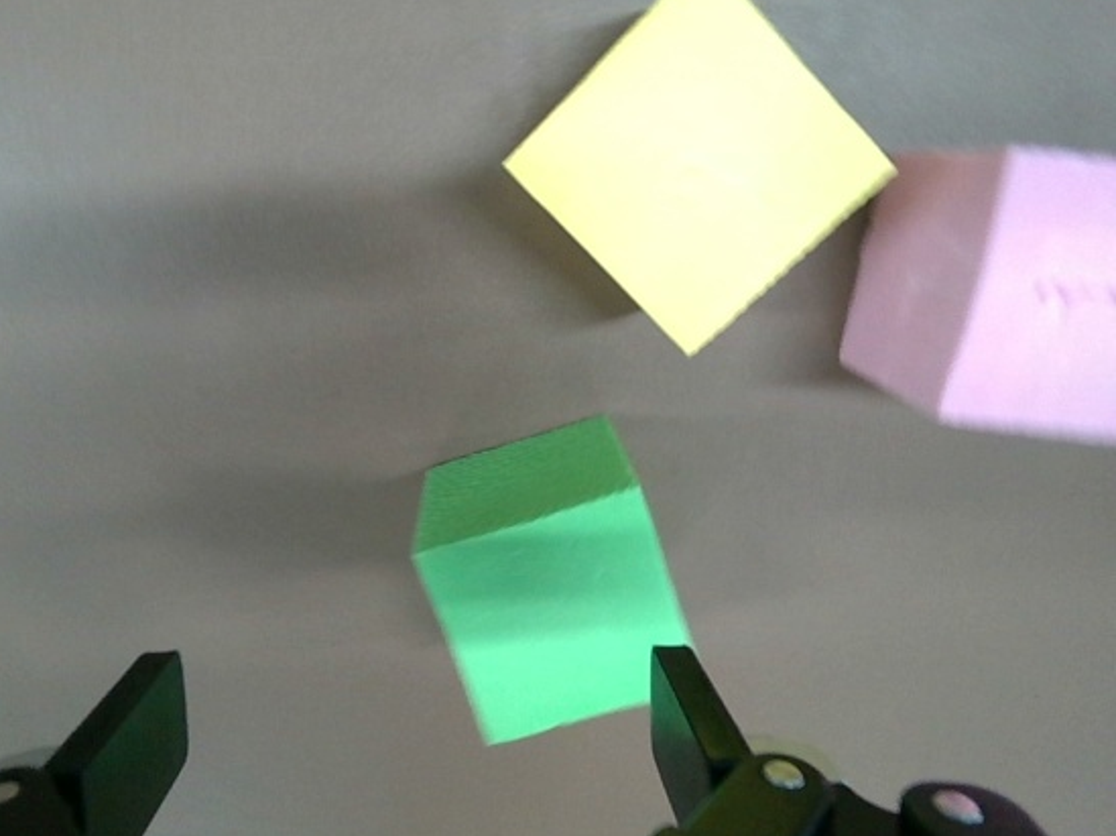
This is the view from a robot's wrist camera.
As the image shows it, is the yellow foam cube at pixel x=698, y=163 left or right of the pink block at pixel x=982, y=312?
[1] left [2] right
1
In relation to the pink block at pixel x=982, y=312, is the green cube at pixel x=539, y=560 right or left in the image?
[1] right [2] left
2
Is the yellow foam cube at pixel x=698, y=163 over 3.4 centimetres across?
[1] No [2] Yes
2
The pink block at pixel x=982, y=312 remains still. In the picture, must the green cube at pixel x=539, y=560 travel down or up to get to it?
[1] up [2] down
1
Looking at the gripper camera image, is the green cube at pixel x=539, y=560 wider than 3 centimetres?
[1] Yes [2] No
1
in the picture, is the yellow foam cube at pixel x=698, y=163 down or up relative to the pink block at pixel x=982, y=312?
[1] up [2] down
1
